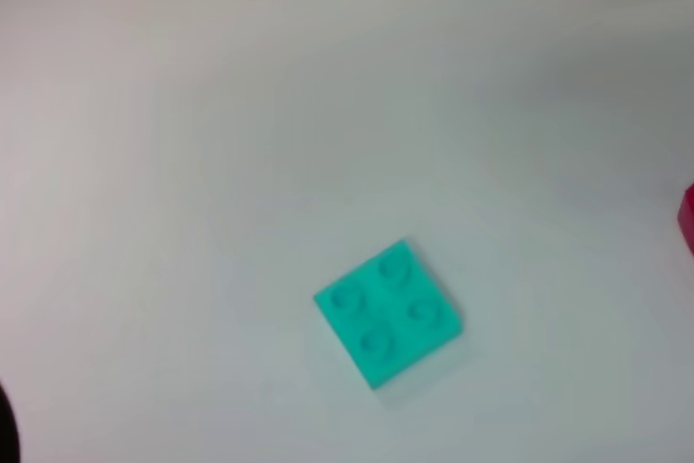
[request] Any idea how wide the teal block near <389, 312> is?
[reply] 3.1 cm
